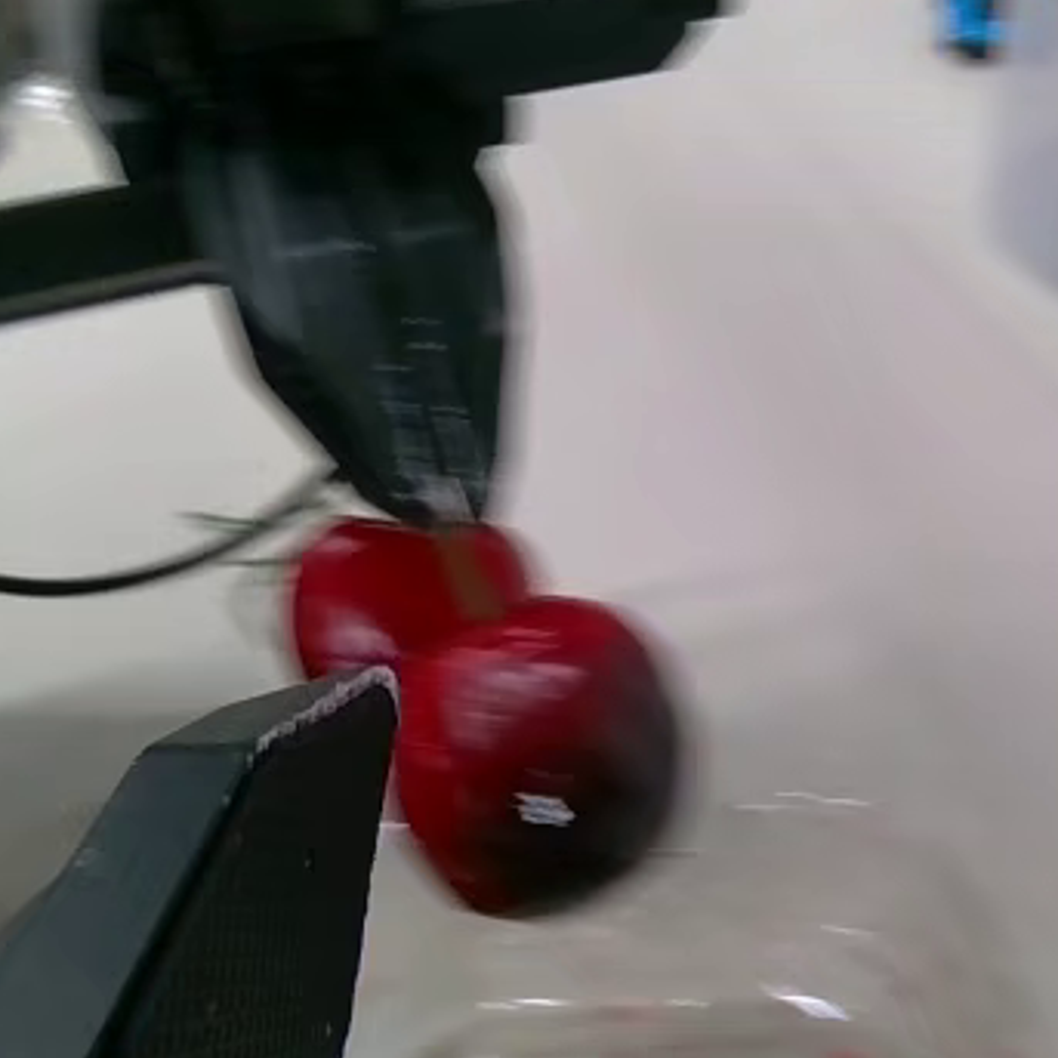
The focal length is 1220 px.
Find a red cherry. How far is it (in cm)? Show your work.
Position in the image: (535, 741)
Edge pixels: (476, 624), (600, 890)
Span in the image = √((600 - 476)² + (890 - 624)²) = 293 px
Real span ≈ 2.6 cm
Distance from the camera = focal length · real span / span in the image = 1220 · 2.6 / 293 = 10.8 cm
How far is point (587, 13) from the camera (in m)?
0.16
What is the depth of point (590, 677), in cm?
10.4
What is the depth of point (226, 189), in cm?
14.1
